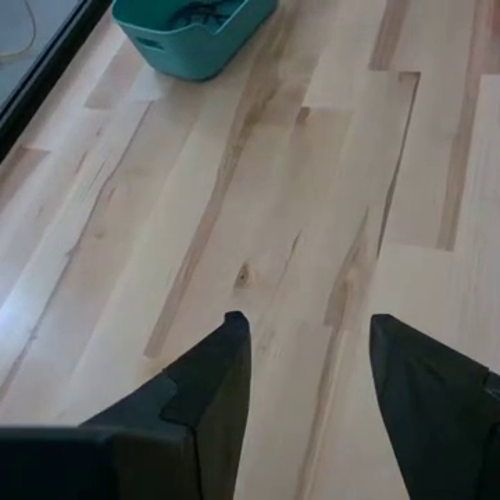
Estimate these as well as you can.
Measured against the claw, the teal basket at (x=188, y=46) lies left.
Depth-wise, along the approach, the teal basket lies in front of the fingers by 30.8 centimetres.
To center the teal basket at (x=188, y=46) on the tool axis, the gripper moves 7.9 centimetres to the left and 9.0 centimetres up.
